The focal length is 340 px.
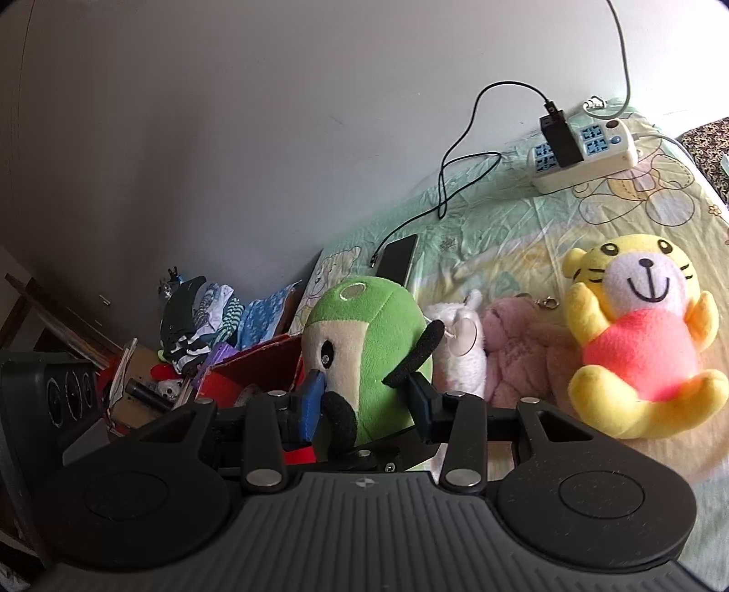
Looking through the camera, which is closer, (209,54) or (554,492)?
(554,492)

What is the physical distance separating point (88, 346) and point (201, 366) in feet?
4.635

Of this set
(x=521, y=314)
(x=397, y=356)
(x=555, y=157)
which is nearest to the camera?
(x=397, y=356)

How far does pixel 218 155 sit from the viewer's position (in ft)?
2.311

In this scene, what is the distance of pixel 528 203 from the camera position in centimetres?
43.8

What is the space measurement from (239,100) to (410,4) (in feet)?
1.278

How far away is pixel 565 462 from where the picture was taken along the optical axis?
0.055 meters

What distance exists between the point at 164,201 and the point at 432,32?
33.06 inches

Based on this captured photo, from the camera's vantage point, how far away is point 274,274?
101.7cm

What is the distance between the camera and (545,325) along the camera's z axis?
278mm

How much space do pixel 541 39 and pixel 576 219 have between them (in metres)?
0.326

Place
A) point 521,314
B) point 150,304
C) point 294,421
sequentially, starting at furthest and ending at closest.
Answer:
1. point 150,304
2. point 521,314
3. point 294,421

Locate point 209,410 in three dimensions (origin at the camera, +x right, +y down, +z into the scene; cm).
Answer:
(-4.2, 3.1, 8.1)

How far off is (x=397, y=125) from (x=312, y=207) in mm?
295

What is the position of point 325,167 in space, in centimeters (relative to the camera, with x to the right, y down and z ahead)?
(-8.9, -27.4, 68.9)

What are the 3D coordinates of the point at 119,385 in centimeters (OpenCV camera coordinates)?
(-105.2, 38.3, 112.2)

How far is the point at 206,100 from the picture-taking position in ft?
1.932

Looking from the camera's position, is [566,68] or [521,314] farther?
[566,68]

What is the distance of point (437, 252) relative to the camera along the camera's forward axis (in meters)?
0.525

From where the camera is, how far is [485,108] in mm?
516

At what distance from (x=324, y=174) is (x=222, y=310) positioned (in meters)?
0.514

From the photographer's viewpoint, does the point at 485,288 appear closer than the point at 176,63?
Yes

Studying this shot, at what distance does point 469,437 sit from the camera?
0.071m
